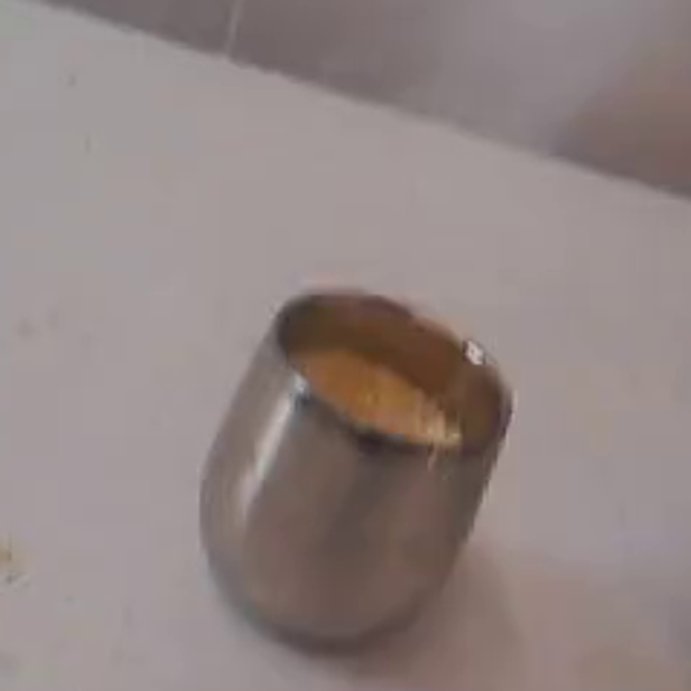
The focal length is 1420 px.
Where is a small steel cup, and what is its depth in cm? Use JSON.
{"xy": [339, 516], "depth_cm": 34.8}
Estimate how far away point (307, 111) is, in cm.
68.8
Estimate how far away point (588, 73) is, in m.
0.79
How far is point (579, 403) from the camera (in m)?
0.54
